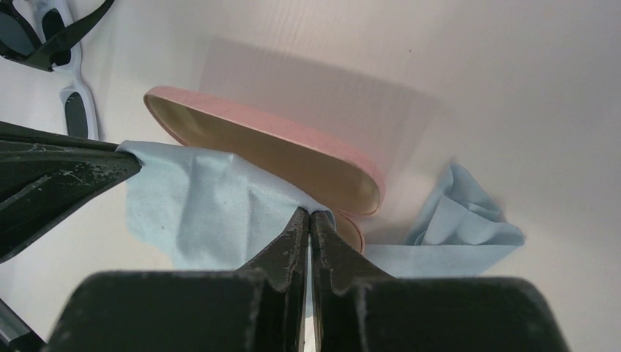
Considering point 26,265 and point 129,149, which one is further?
point 26,265

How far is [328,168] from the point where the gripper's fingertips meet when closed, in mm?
34

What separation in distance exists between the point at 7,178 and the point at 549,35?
259 millimetres

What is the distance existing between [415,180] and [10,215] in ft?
0.668

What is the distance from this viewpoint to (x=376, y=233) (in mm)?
193

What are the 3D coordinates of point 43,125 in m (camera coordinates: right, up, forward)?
(-0.269, 0.050, 0.311)

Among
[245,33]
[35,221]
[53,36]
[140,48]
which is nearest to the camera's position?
[35,221]

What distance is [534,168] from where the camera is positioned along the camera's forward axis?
6.28 inches

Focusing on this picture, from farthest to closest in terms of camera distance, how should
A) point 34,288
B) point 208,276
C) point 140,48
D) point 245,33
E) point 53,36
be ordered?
point 34,288
point 53,36
point 140,48
point 245,33
point 208,276

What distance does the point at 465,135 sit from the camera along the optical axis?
0.559 ft

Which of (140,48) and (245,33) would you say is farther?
(140,48)

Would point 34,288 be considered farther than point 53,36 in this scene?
Yes

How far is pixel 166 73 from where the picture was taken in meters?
0.246

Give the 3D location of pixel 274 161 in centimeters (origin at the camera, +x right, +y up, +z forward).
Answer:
(-2.3, 0.9, 19.2)

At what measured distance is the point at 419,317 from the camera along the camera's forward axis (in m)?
0.032

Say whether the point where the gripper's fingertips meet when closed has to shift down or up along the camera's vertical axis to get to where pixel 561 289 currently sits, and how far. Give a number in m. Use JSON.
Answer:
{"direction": "down", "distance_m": 0.041}

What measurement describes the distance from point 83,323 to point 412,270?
162 mm

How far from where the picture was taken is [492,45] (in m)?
0.162

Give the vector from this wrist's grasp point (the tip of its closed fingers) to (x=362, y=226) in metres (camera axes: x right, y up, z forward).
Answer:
(0.032, -0.014, 0.047)

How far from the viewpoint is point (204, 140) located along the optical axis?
0.697 ft

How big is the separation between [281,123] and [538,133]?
0.427ft

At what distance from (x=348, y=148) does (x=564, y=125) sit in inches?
4.23

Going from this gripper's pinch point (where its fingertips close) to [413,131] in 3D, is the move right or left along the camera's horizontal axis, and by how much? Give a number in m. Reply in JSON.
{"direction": "right", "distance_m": 0.059}

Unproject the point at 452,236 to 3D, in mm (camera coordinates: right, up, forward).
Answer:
(75, -32, 168)

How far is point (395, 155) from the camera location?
0.185 metres

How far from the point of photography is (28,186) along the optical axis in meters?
0.142

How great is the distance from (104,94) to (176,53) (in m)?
0.090
